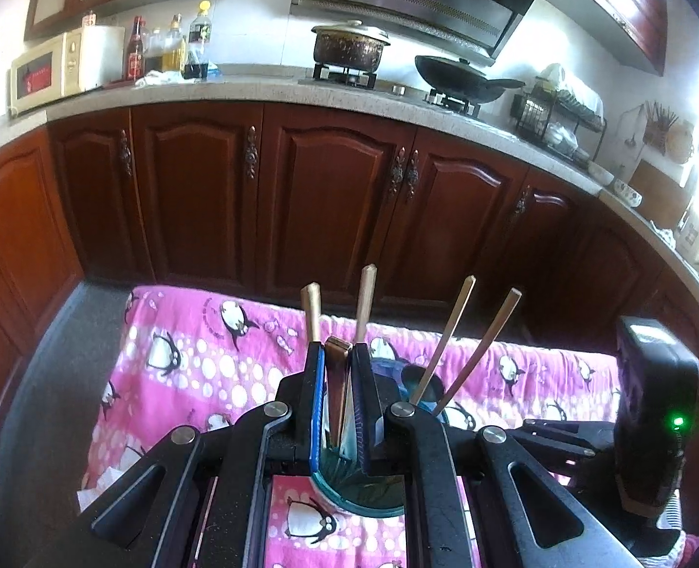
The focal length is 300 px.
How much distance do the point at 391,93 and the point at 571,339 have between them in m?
1.122

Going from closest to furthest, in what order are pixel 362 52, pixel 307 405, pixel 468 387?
pixel 307 405 → pixel 468 387 → pixel 362 52

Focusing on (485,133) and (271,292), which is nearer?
(485,133)

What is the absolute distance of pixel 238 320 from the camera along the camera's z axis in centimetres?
35.0

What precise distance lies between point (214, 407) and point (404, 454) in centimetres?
29.5

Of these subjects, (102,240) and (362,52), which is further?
(102,240)

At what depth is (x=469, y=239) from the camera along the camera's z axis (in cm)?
95.3

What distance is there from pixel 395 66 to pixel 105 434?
1.432 meters

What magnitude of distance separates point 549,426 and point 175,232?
102.4cm

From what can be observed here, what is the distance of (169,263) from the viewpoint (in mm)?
930

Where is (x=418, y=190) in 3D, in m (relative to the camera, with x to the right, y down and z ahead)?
(0.202, -0.270, 0.829)

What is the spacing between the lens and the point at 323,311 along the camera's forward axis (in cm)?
113.9

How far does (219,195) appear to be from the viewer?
2.586 ft

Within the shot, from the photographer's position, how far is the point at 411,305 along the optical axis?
1.144 metres

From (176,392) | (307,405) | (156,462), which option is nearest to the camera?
(156,462)

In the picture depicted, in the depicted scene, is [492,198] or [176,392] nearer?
[176,392]

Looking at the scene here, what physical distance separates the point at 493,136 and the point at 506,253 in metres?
0.454

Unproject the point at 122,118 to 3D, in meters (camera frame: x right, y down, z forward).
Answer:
(-0.632, -0.470, 0.566)

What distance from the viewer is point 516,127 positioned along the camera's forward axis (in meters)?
1.170

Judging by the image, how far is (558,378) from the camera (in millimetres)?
386

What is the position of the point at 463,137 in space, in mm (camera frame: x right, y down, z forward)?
(315, -395, 706)

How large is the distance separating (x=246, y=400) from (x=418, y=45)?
4.468ft

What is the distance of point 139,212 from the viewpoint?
775 millimetres
